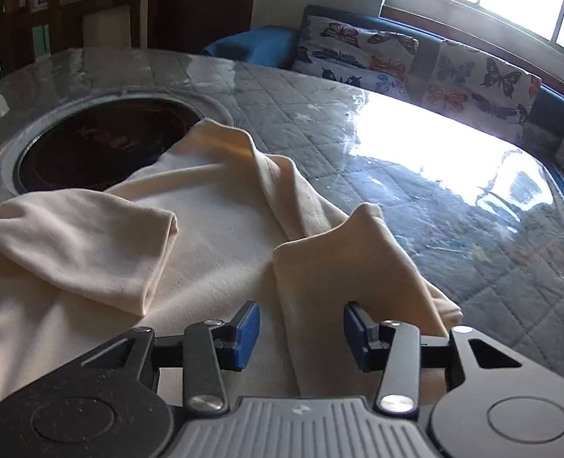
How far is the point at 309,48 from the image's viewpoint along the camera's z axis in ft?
5.005

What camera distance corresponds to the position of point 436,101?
4.881 feet

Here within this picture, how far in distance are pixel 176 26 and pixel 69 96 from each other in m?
2.239

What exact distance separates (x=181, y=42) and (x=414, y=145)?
8.049 ft

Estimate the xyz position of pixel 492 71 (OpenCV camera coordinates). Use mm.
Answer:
(1104, -848, 1312)

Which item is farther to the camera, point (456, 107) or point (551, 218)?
point (456, 107)

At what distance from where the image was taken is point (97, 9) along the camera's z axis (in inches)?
62.60

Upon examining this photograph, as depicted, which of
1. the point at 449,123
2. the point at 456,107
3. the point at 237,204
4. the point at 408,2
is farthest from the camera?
the point at 408,2

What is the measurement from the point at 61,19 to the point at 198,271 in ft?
7.406

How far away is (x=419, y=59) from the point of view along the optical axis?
1.485 metres

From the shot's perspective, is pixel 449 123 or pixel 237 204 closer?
pixel 237 204

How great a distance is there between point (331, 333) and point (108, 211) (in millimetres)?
148

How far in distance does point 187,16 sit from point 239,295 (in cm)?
261.5

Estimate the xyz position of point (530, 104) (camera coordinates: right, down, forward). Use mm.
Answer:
(1360, -695, 1306)

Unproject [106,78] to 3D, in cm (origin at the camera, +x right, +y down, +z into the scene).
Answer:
(-31.5, -26.5, 47.1)

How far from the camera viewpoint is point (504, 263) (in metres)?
0.244

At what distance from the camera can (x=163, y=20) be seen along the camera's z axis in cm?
205.5

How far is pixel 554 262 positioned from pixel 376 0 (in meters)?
1.878

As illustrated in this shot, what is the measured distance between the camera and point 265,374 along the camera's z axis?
0.143 meters

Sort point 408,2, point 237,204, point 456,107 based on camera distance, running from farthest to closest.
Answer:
1. point 408,2
2. point 456,107
3. point 237,204

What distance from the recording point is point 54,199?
0.178 m

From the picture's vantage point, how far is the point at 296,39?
1573 millimetres

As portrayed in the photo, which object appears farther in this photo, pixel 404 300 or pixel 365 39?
pixel 365 39
